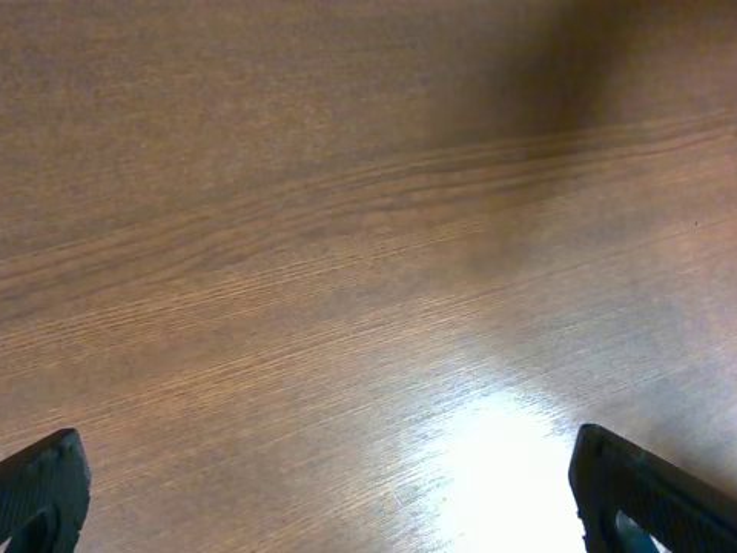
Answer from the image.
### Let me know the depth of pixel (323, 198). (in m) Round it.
Pixel (323, 198) appears at a camera distance of 0.32 meters.

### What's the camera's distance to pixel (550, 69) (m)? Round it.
Pixel (550, 69) lies at roughly 0.40 meters from the camera.

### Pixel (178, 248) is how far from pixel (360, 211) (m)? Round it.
As the crow flies, pixel (360, 211) to pixel (178, 248) is 0.12 meters.

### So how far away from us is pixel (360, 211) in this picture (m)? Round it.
Along the camera's viewing axis, pixel (360, 211) is 0.33 meters out.

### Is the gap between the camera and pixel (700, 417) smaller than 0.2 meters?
No

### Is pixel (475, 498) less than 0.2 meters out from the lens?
No

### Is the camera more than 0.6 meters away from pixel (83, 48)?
No

